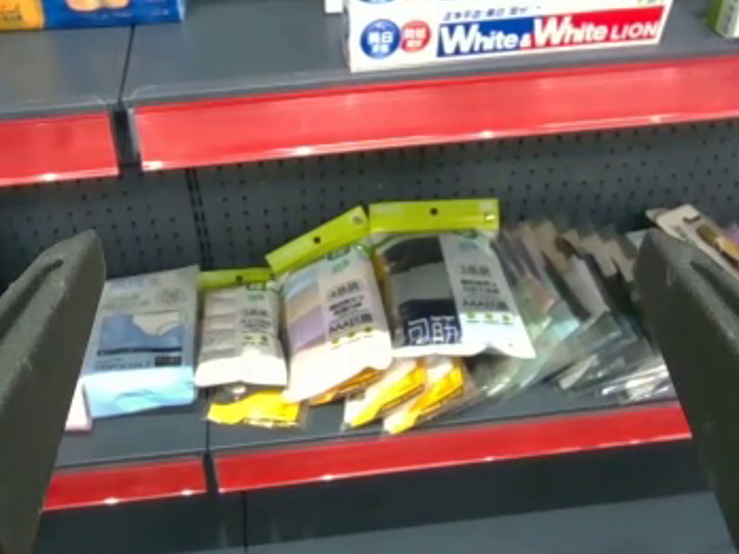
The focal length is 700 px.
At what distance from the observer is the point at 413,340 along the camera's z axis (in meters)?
0.696

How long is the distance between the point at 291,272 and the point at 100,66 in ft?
1.366

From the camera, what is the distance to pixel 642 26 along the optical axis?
0.467 meters

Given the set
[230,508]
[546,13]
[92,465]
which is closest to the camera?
[546,13]

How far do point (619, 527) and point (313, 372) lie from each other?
587mm

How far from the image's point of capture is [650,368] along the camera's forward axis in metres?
0.755

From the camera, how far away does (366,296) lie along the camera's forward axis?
0.761 meters

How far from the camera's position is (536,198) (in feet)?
2.988

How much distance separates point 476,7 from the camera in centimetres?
43.4

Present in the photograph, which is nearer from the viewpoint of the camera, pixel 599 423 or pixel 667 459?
pixel 599 423

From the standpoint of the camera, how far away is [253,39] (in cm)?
48.3

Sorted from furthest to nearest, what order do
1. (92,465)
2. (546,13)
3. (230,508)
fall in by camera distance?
1. (230,508)
2. (92,465)
3. (546,13)

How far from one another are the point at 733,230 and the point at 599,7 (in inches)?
24.33

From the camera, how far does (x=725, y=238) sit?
0.919m

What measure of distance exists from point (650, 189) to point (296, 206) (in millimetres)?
460

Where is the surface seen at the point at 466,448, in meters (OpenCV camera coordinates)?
(0.095, 0.176, 0.729)

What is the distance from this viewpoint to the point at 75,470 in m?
0.689

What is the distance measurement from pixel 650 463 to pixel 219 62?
3.125ft

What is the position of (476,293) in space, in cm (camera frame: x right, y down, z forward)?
(10.8, 1.8, 74.5)

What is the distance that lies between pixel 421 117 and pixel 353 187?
396mm

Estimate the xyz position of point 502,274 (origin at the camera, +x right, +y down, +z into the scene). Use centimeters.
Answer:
(14.4, -0.2, 80.0)

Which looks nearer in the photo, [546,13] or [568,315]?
[546,13]

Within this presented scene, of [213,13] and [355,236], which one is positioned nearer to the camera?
[213,13]
